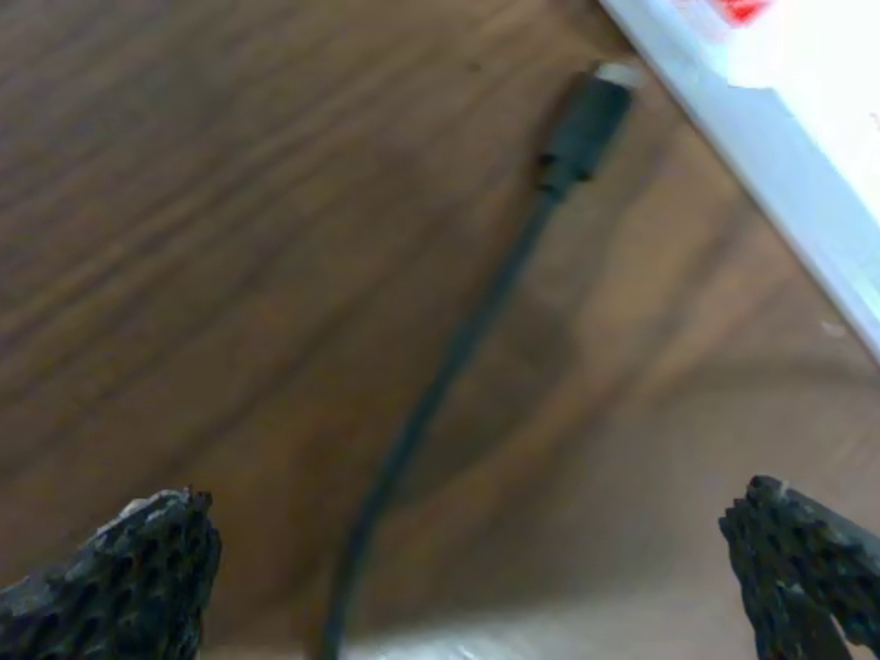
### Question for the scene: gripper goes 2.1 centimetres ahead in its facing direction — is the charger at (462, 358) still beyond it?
yes

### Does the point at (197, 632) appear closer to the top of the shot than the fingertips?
no

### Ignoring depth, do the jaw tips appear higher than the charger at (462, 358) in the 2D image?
no

